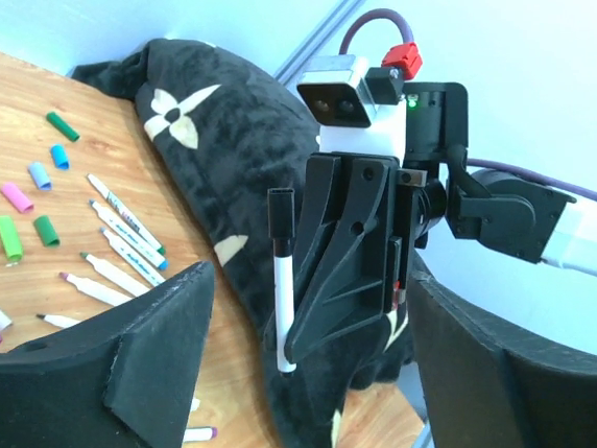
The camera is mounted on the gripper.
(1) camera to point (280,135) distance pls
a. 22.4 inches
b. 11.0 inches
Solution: a
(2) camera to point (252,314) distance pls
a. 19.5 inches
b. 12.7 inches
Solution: a
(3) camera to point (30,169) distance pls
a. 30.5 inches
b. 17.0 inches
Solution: b
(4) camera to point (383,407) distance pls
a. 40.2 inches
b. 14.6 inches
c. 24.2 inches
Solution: c
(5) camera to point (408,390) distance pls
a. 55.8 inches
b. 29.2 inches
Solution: b
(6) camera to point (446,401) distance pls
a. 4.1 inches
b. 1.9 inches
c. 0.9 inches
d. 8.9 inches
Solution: a
